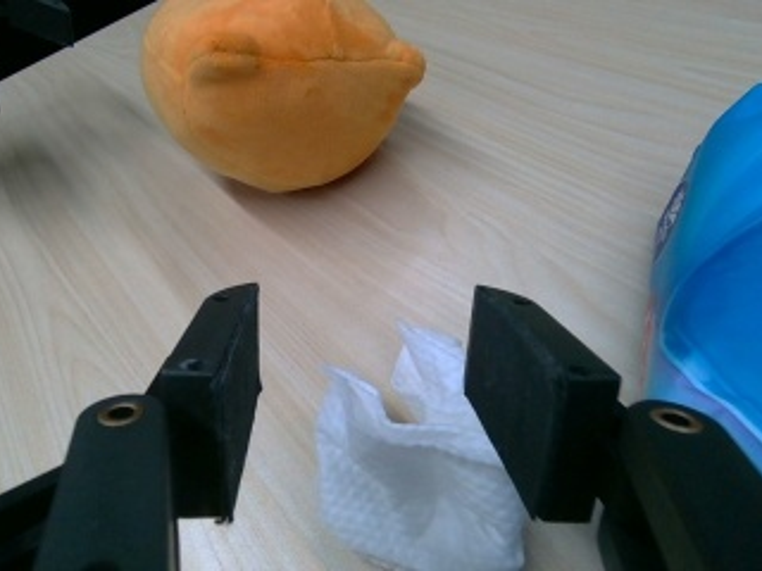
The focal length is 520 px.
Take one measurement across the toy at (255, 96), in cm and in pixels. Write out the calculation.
Physical size: about 12.9 cm
Endpoints: (148, 96), (406, 96)
Apparent size = 406 - 148 = 258 px
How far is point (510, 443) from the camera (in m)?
0.082
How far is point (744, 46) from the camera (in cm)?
28.8
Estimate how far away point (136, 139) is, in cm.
37.4
